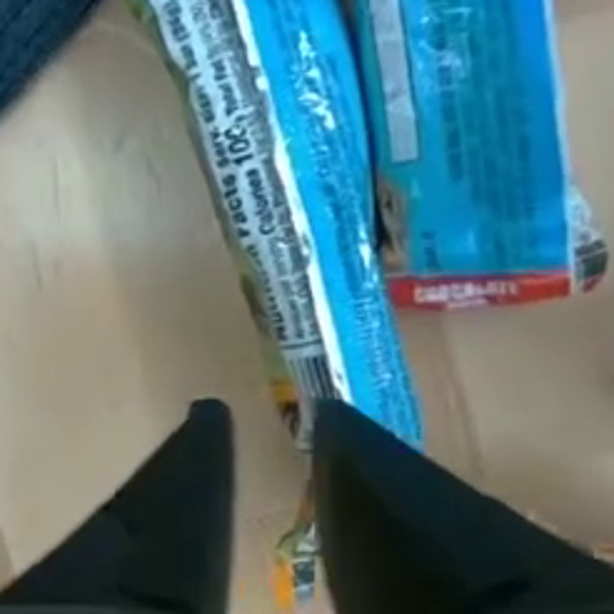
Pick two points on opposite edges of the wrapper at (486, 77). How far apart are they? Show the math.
True span: about 3.0 cm
Edge pixels: (369, 91), (555, 70)
Span in the image = sqrt((555 - 369)^2 + (91 - 70)^2) = 187 px
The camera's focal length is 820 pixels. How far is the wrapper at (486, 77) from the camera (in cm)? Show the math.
Distance from the camera = focal length * true span / span in the image = 820 * 3.0 / 187 = 13.2 cm
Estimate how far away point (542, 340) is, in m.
0.156
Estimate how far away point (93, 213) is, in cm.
16.1
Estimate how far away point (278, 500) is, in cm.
16.5
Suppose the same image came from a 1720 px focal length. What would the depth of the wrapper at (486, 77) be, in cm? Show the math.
Distance from the camera = focal length * true span / span in the image = 1720 * 3.0 / 187 = 27.6 cm
